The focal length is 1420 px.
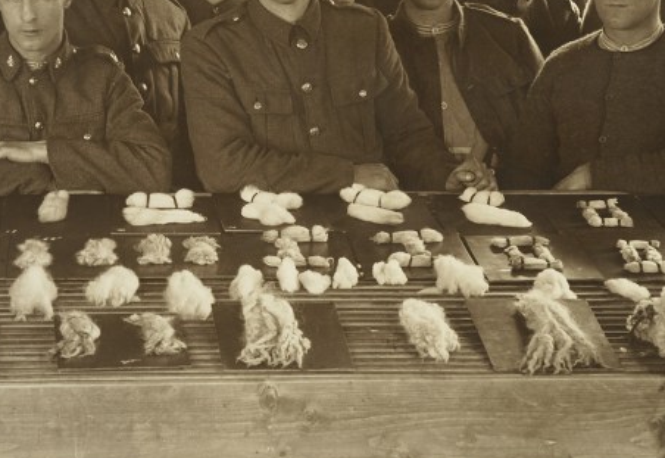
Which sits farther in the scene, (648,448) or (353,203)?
(353,203)

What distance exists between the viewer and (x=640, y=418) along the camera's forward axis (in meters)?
3.21

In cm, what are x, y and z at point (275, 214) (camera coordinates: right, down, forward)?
(-15, -4, 369)

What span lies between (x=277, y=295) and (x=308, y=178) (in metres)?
0.53

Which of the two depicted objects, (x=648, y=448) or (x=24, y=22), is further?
(x=24, y=22)

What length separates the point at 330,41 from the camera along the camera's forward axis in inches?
157

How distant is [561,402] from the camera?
318 cm

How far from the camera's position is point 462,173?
3.97m

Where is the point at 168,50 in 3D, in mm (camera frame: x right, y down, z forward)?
(-488, -530, 4202)

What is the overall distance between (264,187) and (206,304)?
1.87 ft

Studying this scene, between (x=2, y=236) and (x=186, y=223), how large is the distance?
18.6 inches

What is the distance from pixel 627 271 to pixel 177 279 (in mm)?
1119

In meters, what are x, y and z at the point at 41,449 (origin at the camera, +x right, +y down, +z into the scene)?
(-0.63, 0.48, 3.07)

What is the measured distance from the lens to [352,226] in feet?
12.2

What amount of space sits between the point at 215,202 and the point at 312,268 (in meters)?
0.42

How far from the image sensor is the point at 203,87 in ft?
12.8

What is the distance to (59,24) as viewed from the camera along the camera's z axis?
3.85m

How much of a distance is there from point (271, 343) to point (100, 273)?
0.54m

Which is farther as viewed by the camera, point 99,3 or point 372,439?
point 99,3

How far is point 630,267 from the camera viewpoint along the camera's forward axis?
3.60 metres

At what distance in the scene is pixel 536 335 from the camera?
3268 millimetres
